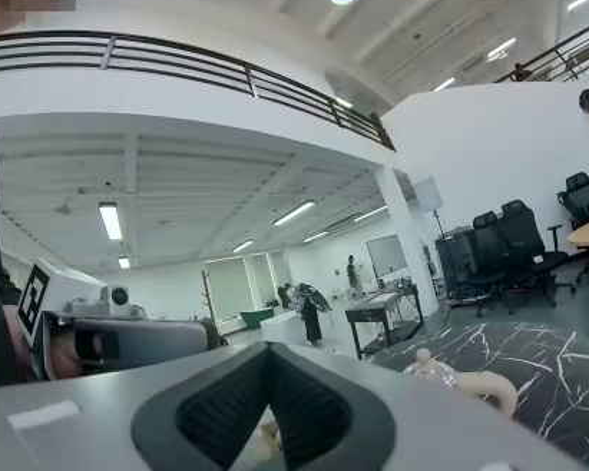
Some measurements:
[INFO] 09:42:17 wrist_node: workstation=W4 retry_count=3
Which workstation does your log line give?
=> The log line gives workstation W4.
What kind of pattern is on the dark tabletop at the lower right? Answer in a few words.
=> White marble-like veins
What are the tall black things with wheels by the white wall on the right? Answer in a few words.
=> Black office chairs
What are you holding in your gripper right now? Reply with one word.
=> Nothing
If I'm looking through this camera, how far away is the kettle at (452, 378)?
=> Approx. 0.9 feet.
